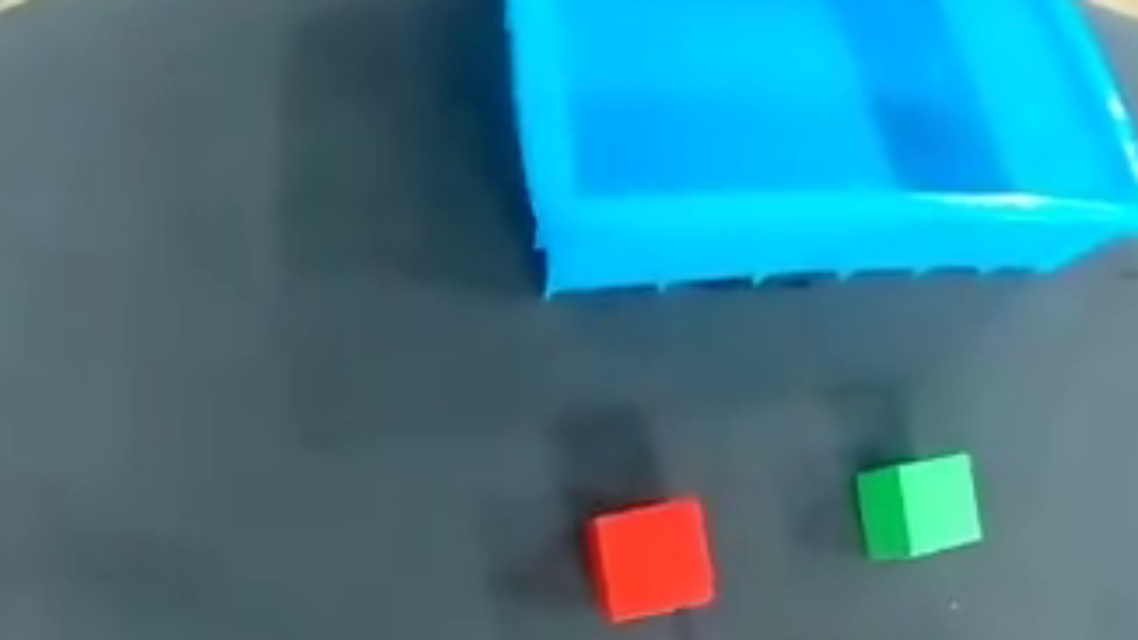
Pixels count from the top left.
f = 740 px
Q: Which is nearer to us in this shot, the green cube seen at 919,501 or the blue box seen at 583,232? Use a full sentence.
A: Of the green cube seen at 919,501 and the blue box seen at 583,232, the camera is closer to the blue box.
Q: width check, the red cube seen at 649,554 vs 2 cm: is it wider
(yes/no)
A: Yes.
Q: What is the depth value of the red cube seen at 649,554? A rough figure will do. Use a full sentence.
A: The depth of the red cube seen at 649,554 is 20 cm.
